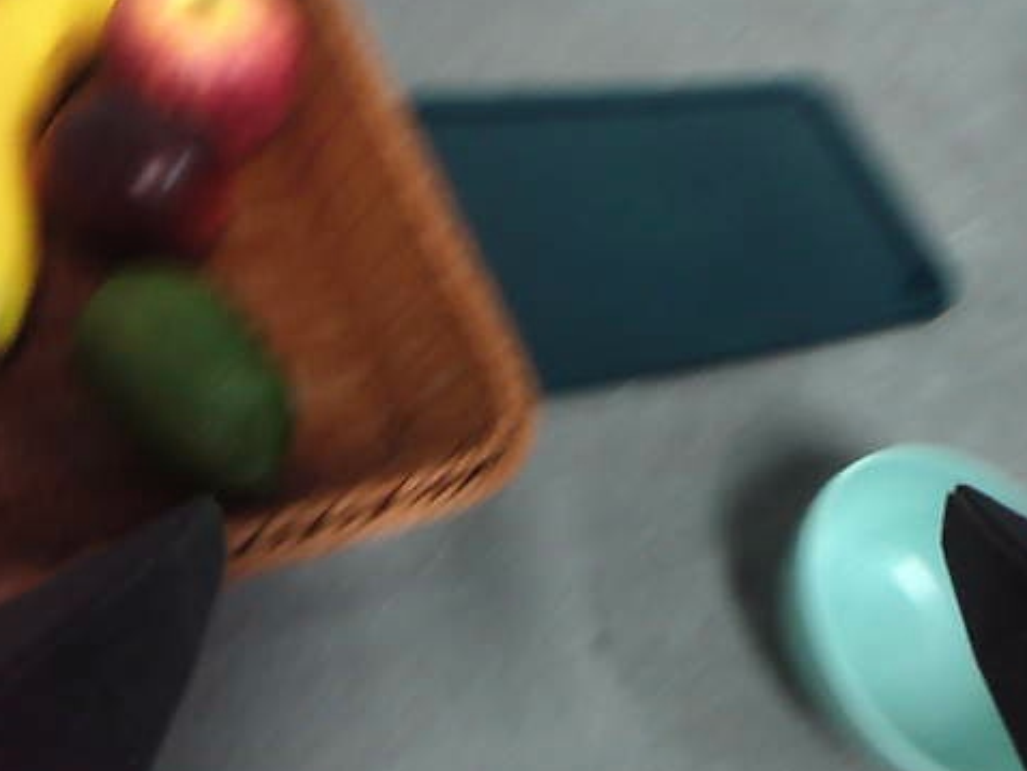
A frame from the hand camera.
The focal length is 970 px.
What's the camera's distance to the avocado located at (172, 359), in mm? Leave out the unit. 289
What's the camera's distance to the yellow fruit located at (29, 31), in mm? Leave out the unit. 348
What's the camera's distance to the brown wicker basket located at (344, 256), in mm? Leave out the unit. 375
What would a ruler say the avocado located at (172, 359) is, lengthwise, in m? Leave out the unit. 0.077
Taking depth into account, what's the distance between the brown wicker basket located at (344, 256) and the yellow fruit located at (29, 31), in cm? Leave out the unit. 13.4
